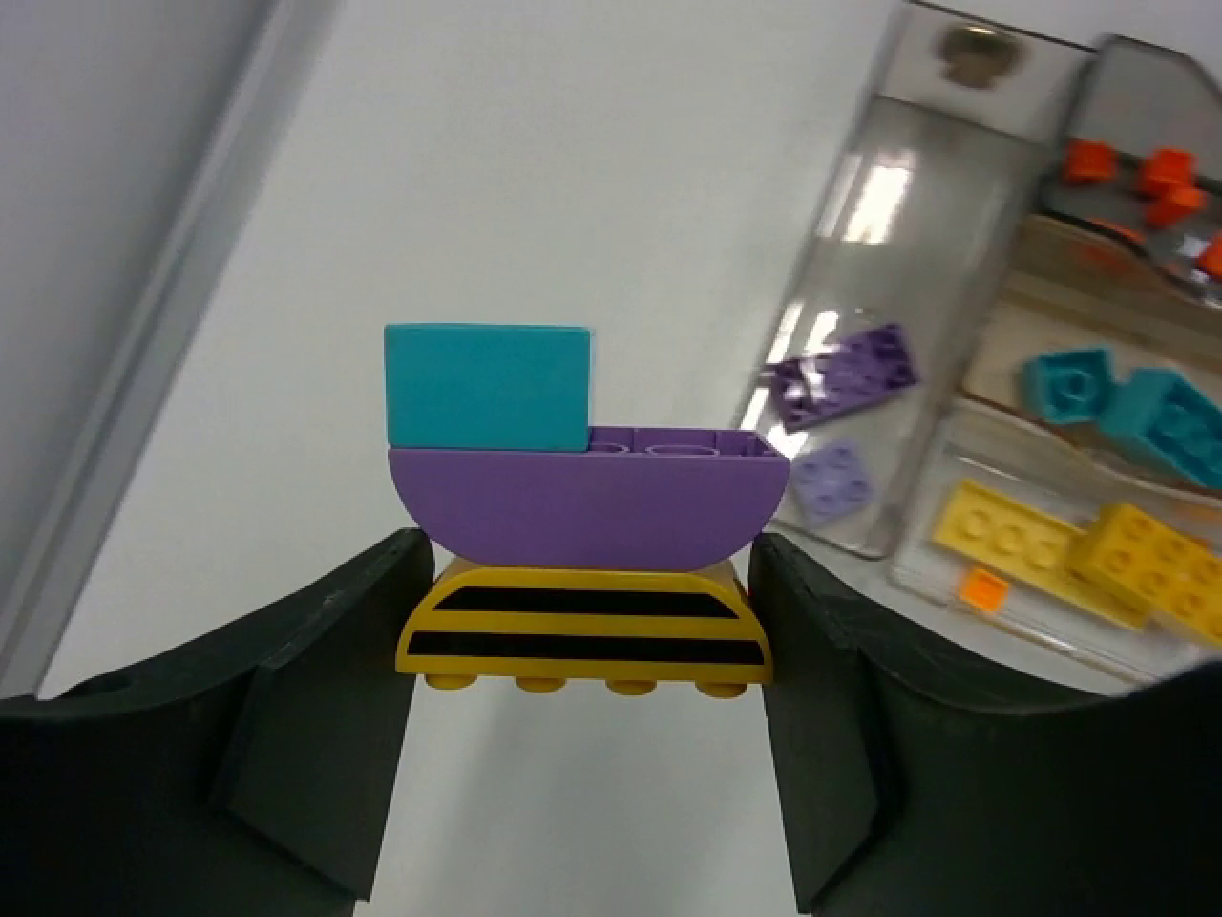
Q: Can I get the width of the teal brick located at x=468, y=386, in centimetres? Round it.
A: 2cm
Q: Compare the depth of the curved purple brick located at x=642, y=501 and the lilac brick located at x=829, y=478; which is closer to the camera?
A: The curved purple brick
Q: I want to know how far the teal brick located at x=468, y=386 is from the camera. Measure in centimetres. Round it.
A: 11cm
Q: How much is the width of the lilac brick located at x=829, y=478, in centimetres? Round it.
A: 3cm
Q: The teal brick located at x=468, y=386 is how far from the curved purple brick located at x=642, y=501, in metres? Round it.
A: 0.03m
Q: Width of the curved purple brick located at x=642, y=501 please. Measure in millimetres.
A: 19mm
